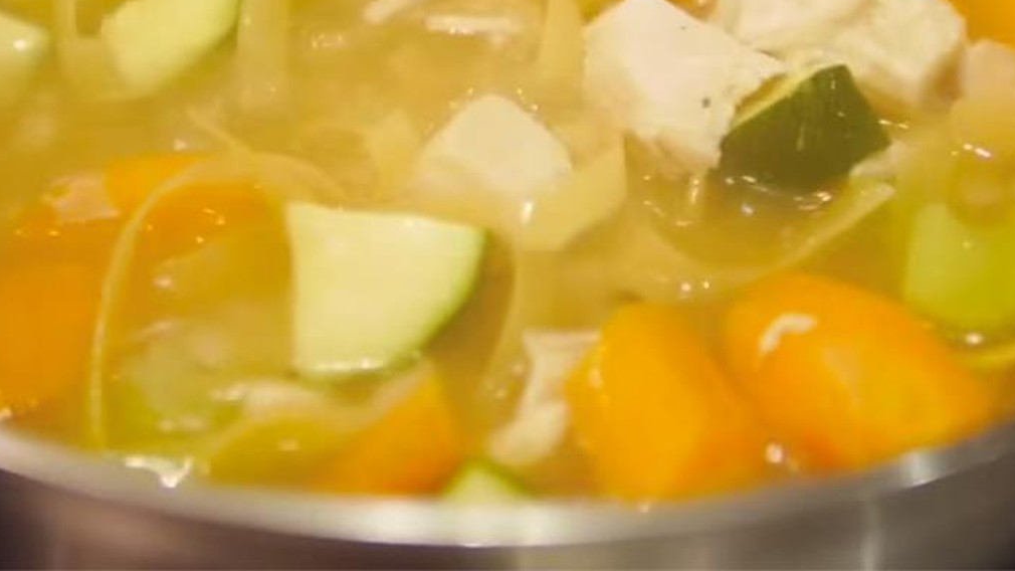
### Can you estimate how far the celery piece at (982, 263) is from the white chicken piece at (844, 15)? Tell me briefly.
From the white chicken piece at (844, 15) to the celery piece at (982, 263) it is 3.8 cm.

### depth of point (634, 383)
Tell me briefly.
The z-distance from the camera to point (634, 383) is 28.0 cm.

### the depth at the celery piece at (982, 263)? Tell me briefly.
The celery piece at (982, 263) is at a depth of 29.9 cm.

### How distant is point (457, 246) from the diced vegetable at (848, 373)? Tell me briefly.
The straight-line distance between the diced vegetable at (848, 373) and point (457, 246) is 4.6 cm.

